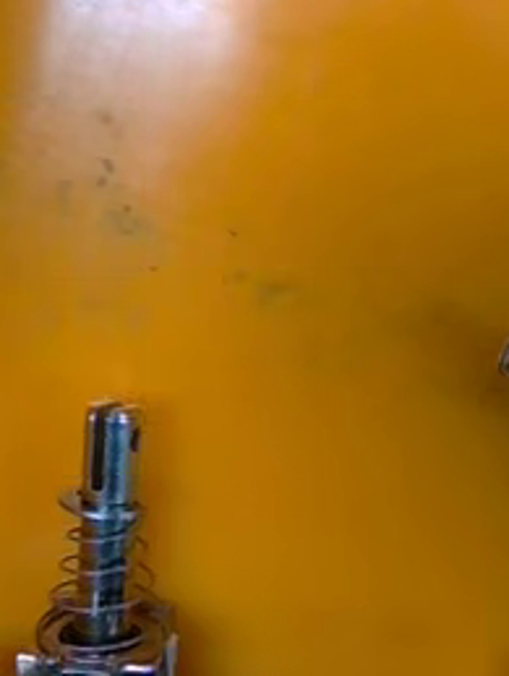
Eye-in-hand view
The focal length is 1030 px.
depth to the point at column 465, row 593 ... 0.114 metres.
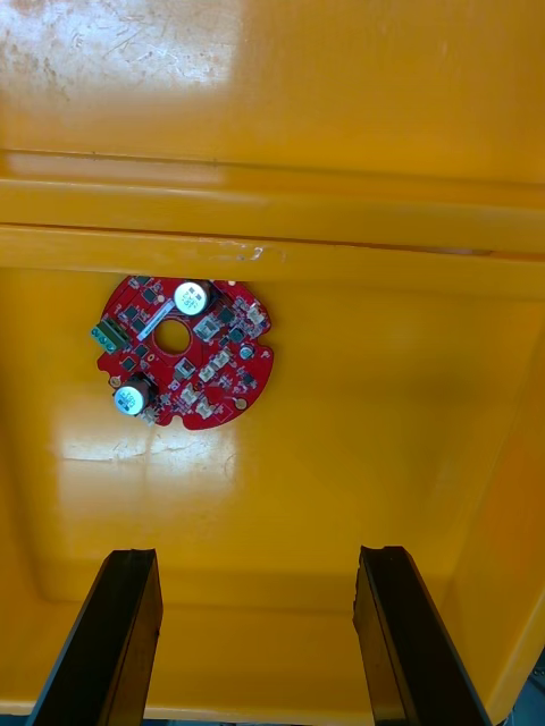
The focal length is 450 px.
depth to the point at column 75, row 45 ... 0.185 metres.
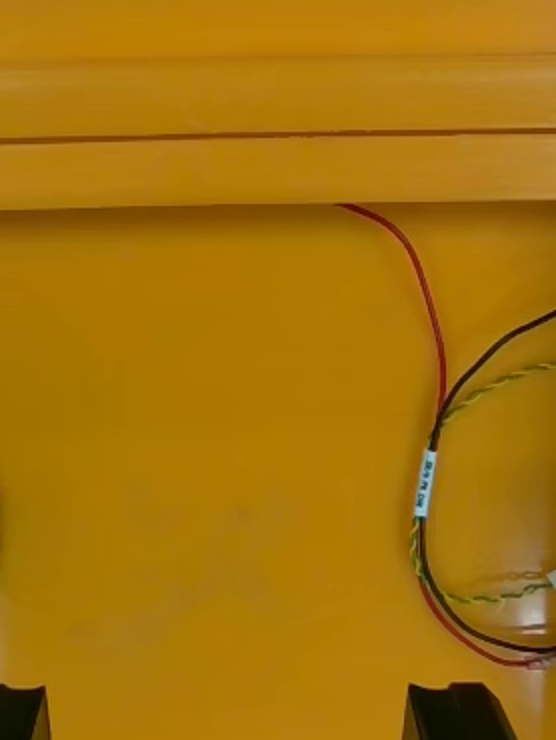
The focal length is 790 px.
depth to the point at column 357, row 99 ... 0.175 metres.
